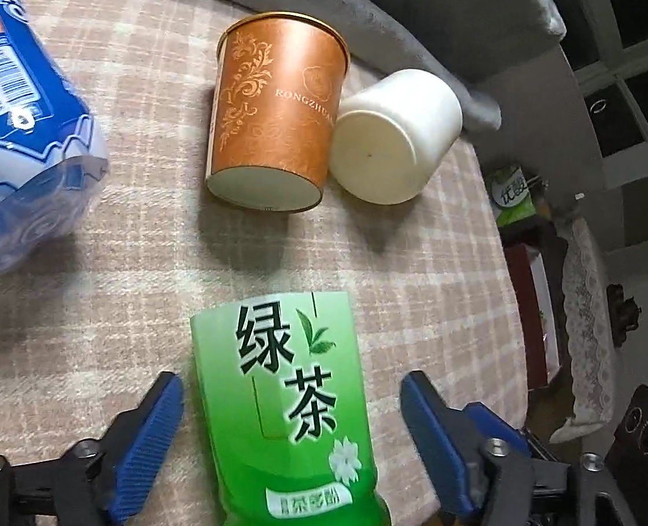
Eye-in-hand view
**Question:** Find an orange paper cup. Give the pixel, then the depth in centimetres.
**Answer:** [277, 111], 13.1 centimetres

**Question:** Estimate, in the real 3D scene, the distance from the spot at pixel [373, 232] to the spot at pixel [19, 237].
**Answer:** They're about 19.8 centimetres apart.

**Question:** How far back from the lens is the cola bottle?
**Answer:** I don't see any cola bottle in this image.

**Question:** depth of the spot at pixel [46, 391]
**Answer:** Looks like 9.1 centimetres.

